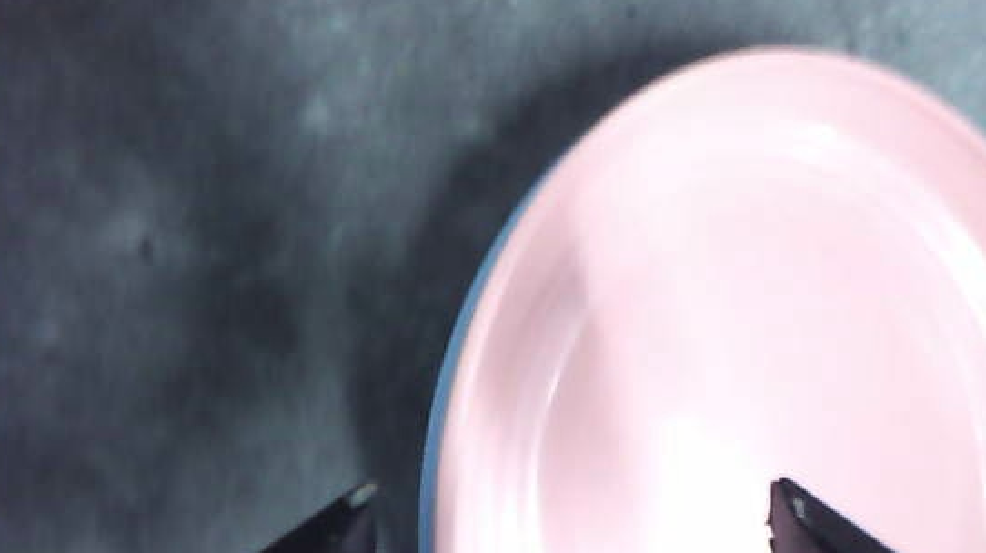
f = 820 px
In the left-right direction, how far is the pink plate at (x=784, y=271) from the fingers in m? right: 0.053 meters
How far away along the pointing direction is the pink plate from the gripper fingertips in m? 0.095 meters
